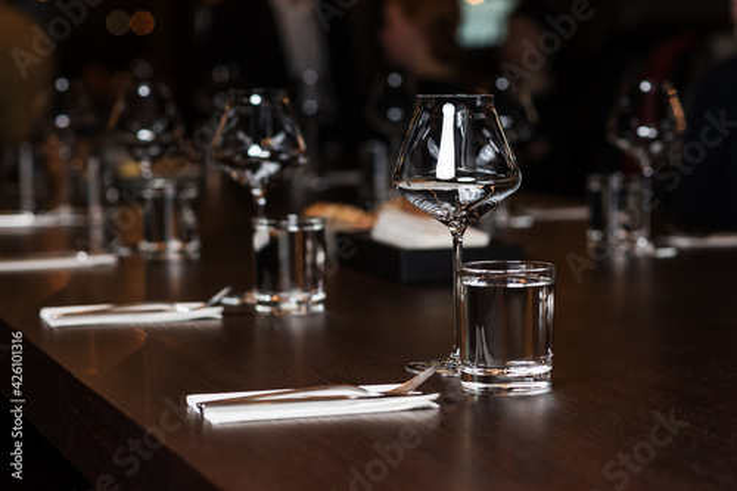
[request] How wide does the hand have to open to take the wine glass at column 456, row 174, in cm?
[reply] 9 cm, roughly.
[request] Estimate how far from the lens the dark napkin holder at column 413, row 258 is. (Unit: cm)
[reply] Somewhere near 183 cm.
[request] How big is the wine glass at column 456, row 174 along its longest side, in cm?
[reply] Looks like 21 cm.
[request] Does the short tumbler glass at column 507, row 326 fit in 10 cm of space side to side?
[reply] yes
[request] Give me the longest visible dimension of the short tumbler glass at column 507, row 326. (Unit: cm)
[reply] 10 cm end to end.
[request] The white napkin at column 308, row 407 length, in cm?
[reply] 17 cm or so.
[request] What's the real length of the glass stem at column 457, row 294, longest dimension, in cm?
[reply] 10 cm.
